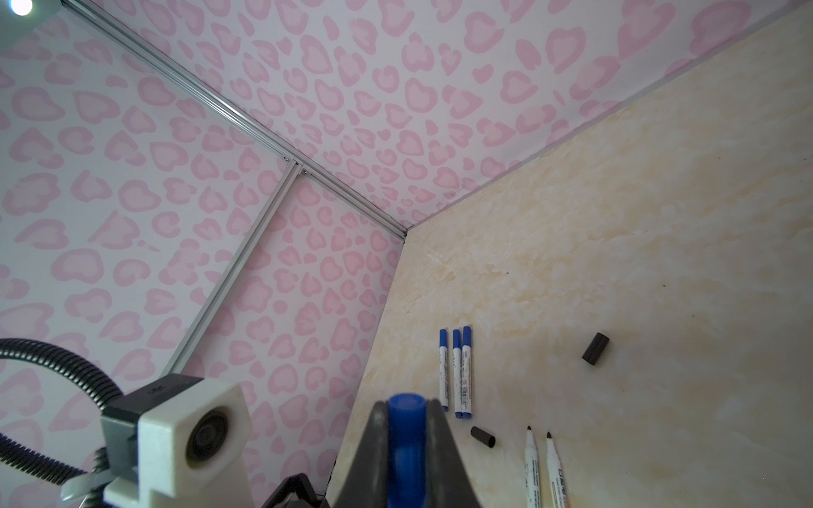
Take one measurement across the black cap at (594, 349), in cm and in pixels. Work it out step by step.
Real size: about 3.4 cm
Edge pixels: (587, 361), (603, 335)
Apparent size = sqrt((603 - 587)^2 + (361 - 335)^2) = 31 px
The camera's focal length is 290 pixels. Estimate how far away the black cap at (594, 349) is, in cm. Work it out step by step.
Distance from the camera = focal length * real size / apparent size = 290 * 3.4 / 31 = 31.8 cm
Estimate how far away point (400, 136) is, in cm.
69.8
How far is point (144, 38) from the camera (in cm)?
68.8
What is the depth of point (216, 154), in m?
0.75
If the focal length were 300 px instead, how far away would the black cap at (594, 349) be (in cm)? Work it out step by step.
Distance from the camera = focal length * real size / apparent size = 300 * 3.4 / 31 = 32.9 cm
